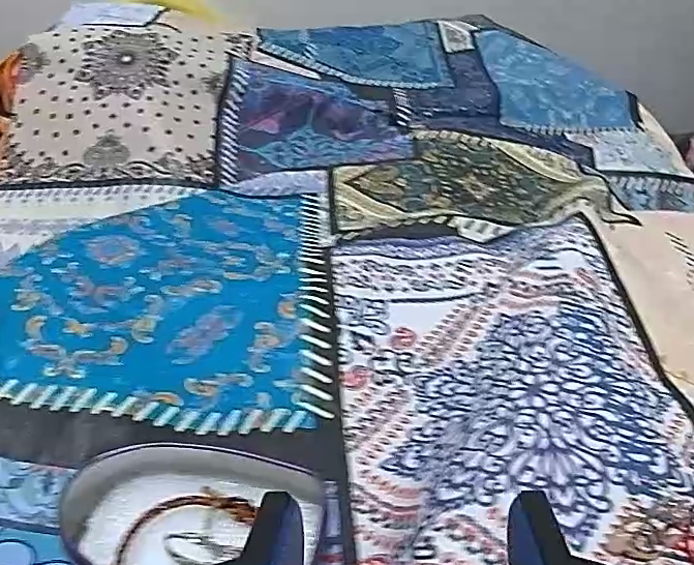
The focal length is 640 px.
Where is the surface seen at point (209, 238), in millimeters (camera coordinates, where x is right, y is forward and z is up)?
(-92, 417, 30)

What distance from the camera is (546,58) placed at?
80.1cm

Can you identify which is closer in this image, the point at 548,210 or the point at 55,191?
the point at 548,210

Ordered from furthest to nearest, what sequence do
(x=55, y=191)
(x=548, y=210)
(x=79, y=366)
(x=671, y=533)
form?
(x=55, y=191)
(x=548, y=210)
(x=79, y=366)
(x=671, y=533)

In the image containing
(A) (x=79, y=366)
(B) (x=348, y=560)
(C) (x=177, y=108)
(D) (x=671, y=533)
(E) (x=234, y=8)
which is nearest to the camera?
(D) (x=671, y=533)

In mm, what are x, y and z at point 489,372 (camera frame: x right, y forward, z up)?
(65, 283, -40)

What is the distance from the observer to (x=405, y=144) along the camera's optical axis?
0.554 meters

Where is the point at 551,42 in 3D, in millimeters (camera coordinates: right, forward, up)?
(538, 1582, 663)

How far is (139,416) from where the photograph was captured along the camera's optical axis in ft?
0.896

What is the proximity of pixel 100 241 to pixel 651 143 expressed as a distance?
63.7 cm

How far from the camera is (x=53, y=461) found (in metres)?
0.246

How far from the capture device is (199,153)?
585 mm

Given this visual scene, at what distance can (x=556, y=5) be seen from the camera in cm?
151.1

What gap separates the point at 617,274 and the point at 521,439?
15.3cm

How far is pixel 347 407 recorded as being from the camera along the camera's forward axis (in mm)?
296

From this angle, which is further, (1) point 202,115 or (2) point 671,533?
(1) point 202,115

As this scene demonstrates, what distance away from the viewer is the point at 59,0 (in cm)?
125.9

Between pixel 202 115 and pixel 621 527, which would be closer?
pixel 621 527

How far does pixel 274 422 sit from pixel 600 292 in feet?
0.597

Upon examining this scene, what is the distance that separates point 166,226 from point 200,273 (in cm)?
7.3

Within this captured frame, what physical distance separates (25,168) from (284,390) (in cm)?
41.2

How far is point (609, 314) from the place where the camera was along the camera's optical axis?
307 millimetres

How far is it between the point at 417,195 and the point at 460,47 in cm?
43.6
